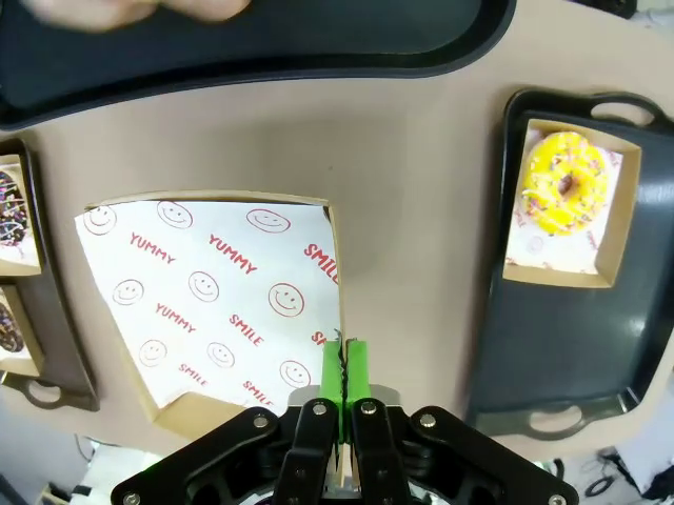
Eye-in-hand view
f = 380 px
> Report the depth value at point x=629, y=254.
34.3 cm
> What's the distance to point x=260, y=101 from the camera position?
31.6 cm
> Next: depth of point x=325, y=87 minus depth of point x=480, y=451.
22.4 cm
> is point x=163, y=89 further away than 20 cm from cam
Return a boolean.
True
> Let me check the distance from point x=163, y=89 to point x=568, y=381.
56.3 cm
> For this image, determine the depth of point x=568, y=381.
40.7 cm
